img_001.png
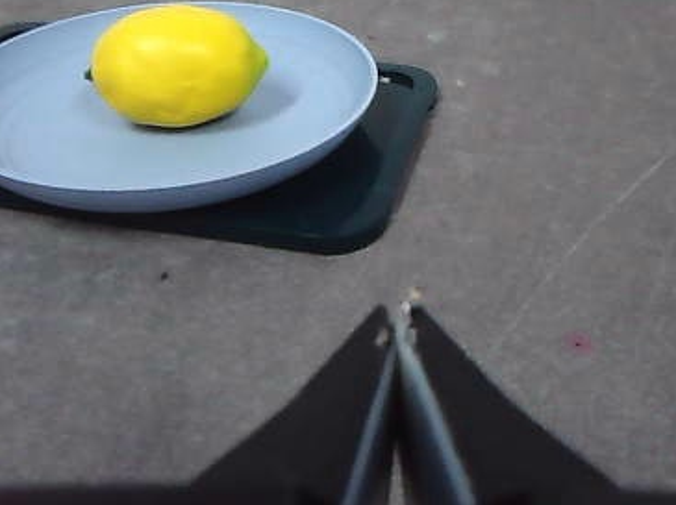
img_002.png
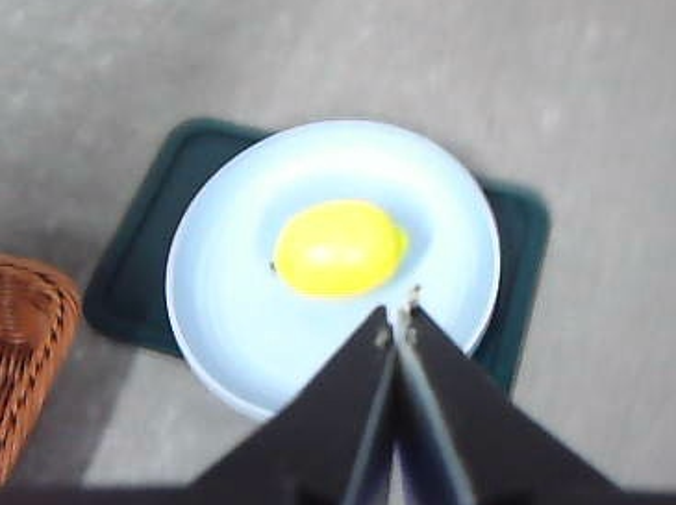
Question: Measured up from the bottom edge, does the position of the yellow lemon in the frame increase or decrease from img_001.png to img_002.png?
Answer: decrease

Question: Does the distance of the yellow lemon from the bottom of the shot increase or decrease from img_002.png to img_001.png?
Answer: increase

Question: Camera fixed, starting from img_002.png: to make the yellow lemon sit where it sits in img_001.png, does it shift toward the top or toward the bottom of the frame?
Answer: toward the top

